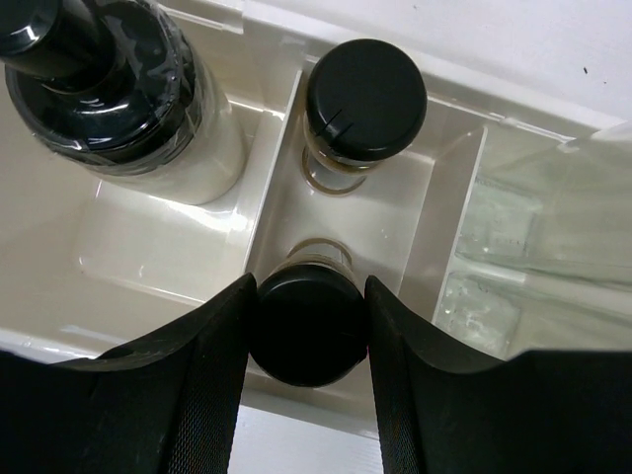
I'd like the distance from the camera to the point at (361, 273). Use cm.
23.3 centimeters
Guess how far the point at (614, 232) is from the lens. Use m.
0.184 meters
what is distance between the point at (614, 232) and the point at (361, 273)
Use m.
0.129 meters
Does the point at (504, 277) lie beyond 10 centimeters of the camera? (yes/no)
yes
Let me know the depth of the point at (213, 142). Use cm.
15.9 centimeters
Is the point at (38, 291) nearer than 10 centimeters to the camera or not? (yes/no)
no
